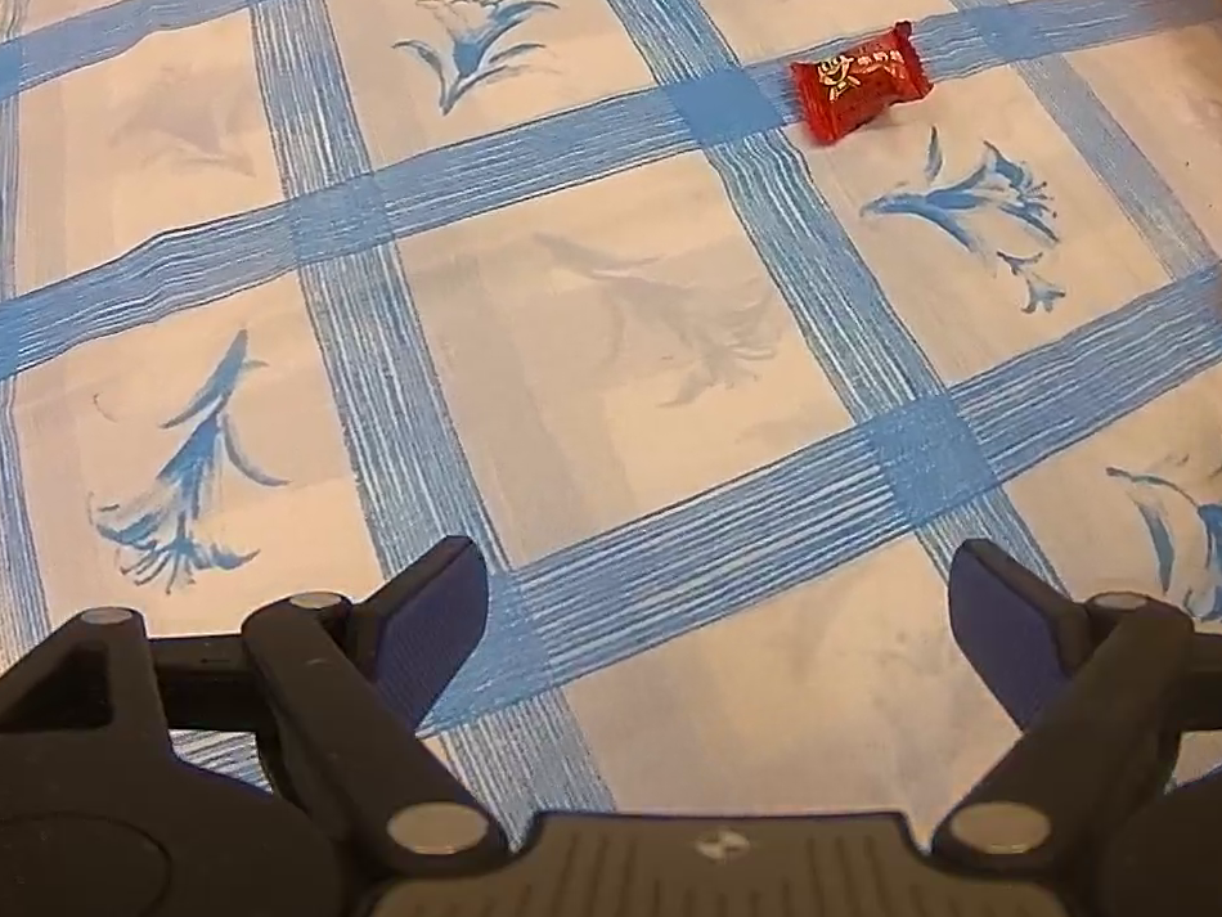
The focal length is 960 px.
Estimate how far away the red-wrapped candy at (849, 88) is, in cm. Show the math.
Real span ≈ 3.7 cm
Edge pixels: (801, 107), (920, 62)
Span in pixels = √((920 − 801)² + (107 − 62)²) = 127 px
Distance = focal length × real span ÷ span in pixels = 960 × 3.7 ÷ 127 = 28.0 cm
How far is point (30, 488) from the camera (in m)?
0.189
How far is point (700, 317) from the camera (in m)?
0.237
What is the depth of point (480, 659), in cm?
18.7
